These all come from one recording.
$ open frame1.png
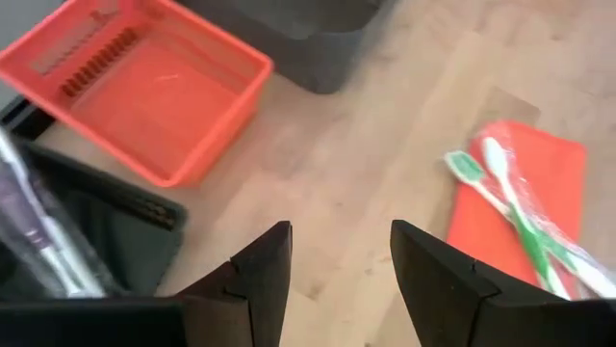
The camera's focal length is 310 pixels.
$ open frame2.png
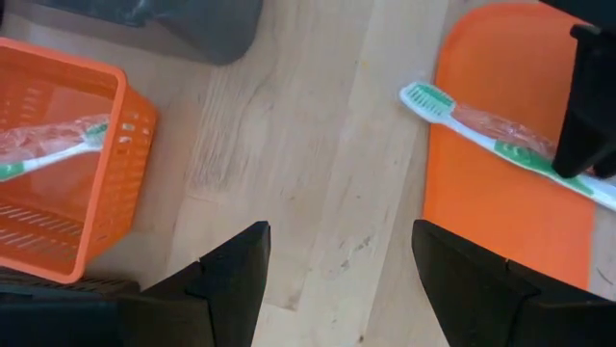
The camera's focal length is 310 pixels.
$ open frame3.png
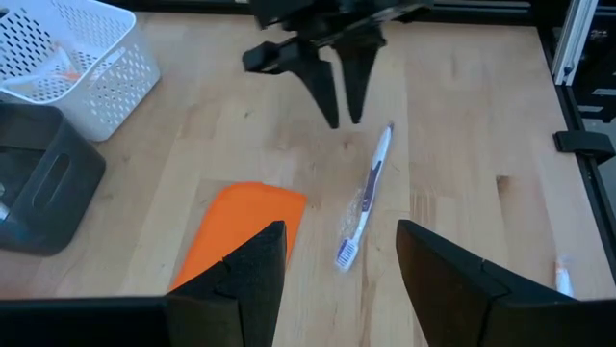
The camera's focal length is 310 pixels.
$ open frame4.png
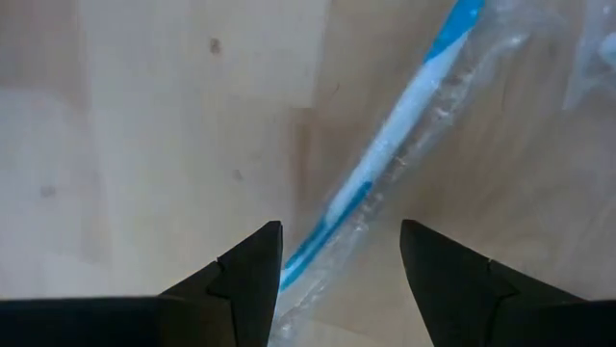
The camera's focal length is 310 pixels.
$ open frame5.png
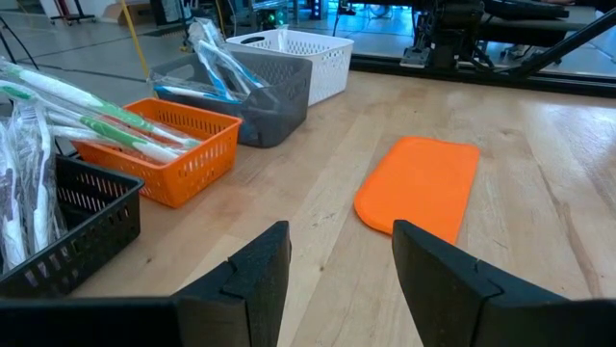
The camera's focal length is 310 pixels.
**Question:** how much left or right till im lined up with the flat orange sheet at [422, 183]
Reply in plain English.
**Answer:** Around 107mm to the right.

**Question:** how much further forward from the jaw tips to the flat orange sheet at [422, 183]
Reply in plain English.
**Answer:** Still 210mm.

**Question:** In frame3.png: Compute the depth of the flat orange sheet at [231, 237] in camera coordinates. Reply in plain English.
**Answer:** About 320mm from the camera.

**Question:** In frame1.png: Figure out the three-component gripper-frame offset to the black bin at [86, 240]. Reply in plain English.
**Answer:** 155mm to the left, 52mm down and 77mm forward to get there.

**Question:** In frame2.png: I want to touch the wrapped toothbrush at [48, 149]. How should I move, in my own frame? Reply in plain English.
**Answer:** Travel 167mm to the left, 7mm up and 82mm forward.

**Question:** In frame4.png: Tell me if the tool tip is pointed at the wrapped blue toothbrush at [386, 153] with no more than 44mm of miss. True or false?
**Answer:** true

